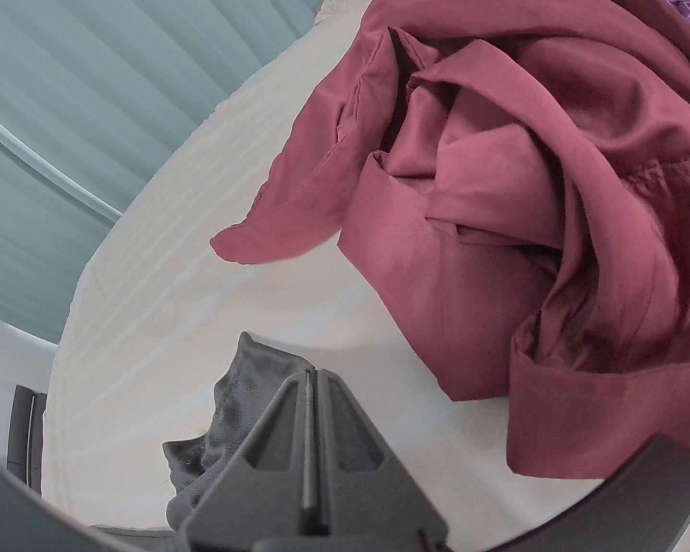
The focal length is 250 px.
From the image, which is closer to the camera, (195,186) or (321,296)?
(321,296)

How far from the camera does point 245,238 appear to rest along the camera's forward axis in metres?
0.160

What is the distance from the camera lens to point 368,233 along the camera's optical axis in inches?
4.38

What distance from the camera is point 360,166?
11.7 centimetres

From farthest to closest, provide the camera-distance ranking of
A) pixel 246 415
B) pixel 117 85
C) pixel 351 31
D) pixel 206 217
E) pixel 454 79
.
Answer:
pixel 117 85 > pixel 351 31 > pixel 206 217 > pixel 246 415 > pixel 454 79

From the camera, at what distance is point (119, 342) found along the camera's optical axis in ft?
0.917

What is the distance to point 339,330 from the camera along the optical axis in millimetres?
141

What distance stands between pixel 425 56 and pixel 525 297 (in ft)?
0.425

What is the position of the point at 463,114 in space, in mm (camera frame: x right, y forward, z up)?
(47, 79, 59)

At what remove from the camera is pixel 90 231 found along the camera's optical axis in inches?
36.65

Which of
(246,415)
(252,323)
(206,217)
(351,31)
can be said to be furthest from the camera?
(351,31)

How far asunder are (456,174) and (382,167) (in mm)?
39

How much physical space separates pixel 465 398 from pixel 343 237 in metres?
0.095

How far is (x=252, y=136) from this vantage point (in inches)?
13.30

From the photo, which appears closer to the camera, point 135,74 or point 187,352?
point 187,352

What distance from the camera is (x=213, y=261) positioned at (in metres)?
0.234

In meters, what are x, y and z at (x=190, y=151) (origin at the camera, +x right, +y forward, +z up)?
(-0.410, 0.536, 0.333)

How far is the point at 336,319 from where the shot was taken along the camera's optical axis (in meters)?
0.144

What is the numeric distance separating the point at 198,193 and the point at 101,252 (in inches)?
29.94

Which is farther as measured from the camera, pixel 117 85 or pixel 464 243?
pixel 117 85

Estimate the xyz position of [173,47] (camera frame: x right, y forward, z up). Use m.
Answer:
(-0.672, 0.601, 0.926)

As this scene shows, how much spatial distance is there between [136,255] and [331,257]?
466 mm

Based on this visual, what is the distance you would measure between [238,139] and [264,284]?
32.9cm
